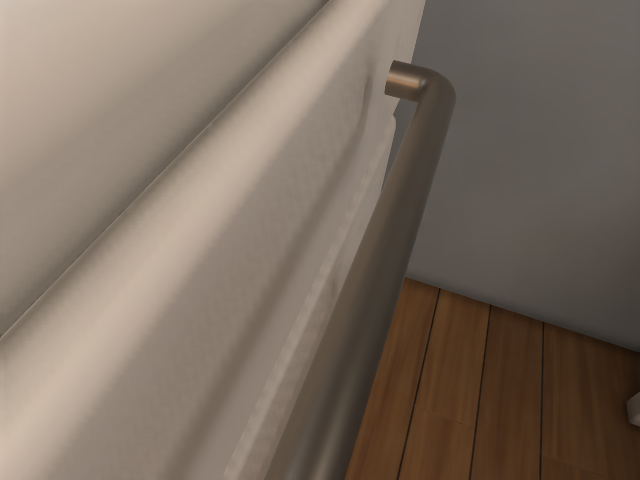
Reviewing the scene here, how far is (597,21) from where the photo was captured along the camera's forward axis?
0.627 m

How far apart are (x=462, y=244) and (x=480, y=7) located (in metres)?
0.473

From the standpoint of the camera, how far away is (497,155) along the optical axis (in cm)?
81.2

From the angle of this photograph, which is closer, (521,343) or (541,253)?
(541,253)

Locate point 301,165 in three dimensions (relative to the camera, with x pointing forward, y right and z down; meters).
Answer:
(0.173, -0.007, -0.028)

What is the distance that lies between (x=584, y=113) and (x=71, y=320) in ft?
2.639

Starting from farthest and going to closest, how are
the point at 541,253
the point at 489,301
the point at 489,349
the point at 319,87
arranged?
the point at 489,301
the point at 489,349
the point at 541,253
the point at 319,87

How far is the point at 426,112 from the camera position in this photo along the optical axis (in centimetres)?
20.6

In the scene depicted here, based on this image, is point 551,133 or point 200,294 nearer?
point 200,294

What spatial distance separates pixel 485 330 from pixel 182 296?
1.018m

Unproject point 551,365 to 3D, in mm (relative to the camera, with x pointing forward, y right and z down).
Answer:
(978, 492, 267)

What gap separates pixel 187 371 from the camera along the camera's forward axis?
0.411 feet

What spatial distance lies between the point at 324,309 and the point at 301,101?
244mm

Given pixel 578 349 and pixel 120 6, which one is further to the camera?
pixel 578 349

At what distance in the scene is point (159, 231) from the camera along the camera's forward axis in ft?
0.343

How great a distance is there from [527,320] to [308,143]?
40.37 inches

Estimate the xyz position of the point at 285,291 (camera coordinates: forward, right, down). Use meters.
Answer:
(0.213, -0.016, 0.024)

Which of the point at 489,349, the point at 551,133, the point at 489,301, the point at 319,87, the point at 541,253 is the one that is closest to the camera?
the point at 319,87

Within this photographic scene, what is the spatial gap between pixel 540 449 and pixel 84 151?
97.7cm

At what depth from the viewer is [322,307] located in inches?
14.19

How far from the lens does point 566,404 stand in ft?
3.021

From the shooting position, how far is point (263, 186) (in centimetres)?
13.9

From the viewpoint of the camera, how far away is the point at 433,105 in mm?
210
